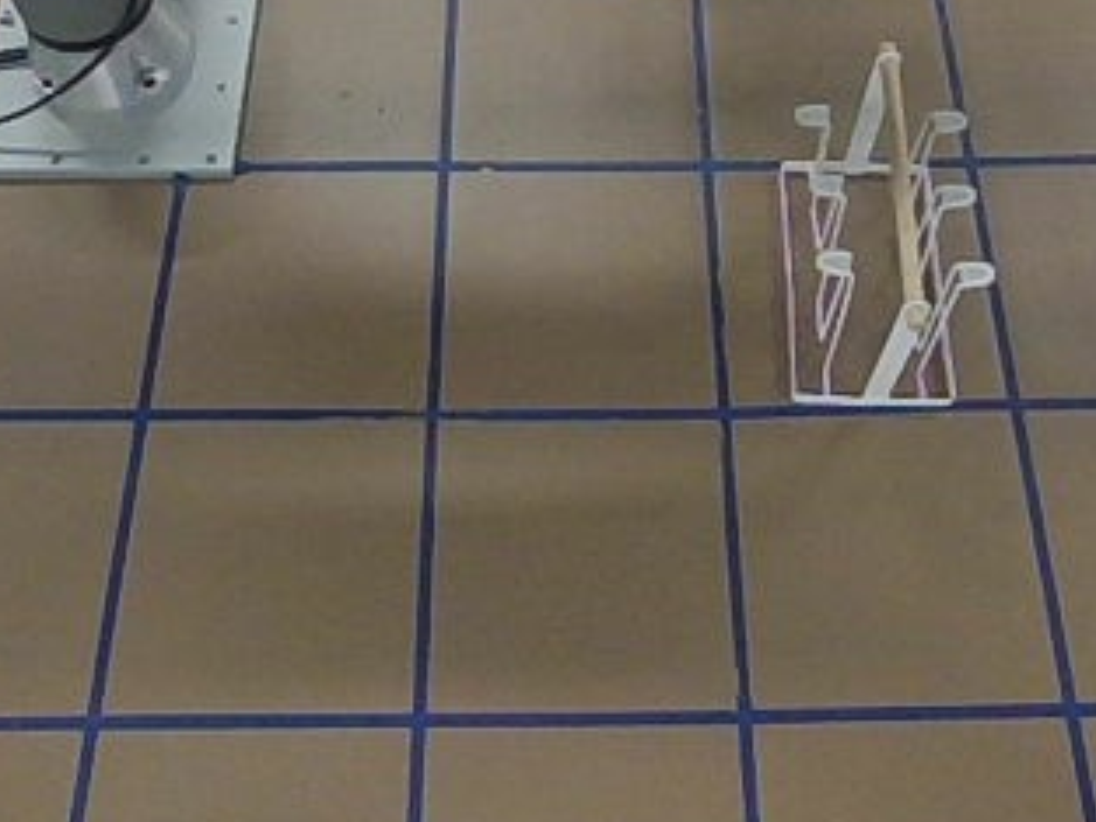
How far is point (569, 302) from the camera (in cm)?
111.5
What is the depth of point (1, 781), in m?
0.927
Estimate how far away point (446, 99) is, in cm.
121.8
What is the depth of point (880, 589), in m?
0.988
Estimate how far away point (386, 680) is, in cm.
95.8
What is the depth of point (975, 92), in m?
1.220
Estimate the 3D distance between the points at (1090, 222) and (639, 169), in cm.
40.4
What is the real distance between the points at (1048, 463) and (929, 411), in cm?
10.0
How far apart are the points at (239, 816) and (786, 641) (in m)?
0.414
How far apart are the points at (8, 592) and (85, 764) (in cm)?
14.8
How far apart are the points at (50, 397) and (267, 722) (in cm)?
32.8
